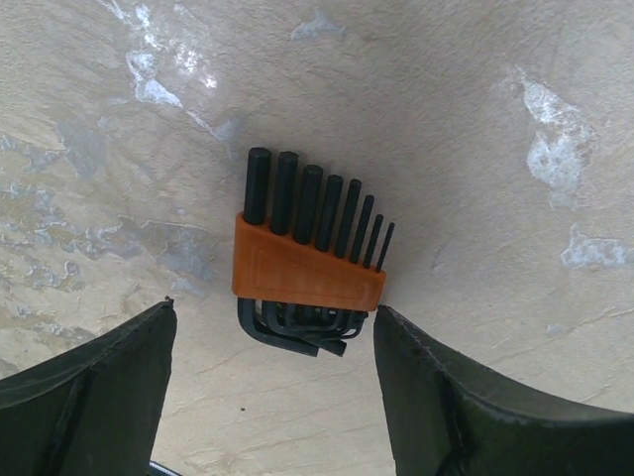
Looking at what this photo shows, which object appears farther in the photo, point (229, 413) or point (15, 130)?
point (229, 413)

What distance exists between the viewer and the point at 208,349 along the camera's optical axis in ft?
0.592

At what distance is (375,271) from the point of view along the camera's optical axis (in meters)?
0.138

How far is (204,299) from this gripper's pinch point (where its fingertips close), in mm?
33

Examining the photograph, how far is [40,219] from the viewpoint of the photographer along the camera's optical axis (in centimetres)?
14.8

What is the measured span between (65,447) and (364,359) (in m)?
0.119

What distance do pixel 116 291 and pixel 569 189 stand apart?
161mm

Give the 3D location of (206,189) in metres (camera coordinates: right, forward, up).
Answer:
(-0.035, 0.134, 0.015)

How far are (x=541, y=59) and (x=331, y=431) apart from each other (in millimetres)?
177

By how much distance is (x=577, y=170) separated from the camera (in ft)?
0.393

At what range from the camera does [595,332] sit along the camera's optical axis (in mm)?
153

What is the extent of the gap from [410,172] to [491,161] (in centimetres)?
2.2

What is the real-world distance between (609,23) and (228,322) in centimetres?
14.9

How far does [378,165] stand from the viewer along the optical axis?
0.408 feet

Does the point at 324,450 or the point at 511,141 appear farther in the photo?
the point at 324,450

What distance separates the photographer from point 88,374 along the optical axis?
0.083m

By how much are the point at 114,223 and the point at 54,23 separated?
0.064 m

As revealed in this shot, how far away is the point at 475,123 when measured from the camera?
0.377ft

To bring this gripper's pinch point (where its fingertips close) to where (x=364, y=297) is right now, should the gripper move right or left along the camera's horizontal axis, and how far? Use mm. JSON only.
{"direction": "right", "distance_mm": 30}

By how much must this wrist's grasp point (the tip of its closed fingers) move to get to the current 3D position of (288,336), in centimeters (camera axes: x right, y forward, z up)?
(0.4, 1.0, -1.1)

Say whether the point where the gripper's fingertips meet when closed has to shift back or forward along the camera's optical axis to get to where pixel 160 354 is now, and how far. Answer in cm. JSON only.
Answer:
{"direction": "back", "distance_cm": 2.0}

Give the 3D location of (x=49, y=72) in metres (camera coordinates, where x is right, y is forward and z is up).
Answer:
(-0.076, 0.117, 0.047)

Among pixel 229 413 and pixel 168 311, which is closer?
pixel 168 311

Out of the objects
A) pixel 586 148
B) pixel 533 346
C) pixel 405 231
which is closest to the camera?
pixel 586 148

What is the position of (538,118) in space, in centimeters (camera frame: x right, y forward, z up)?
(5.7, 11.3, 3.1)

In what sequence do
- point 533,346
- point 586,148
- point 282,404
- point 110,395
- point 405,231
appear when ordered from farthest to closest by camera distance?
point 282,404
point 533,346
point 405,231
point 586,148
point 110,395

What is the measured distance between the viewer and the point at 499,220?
131 mm
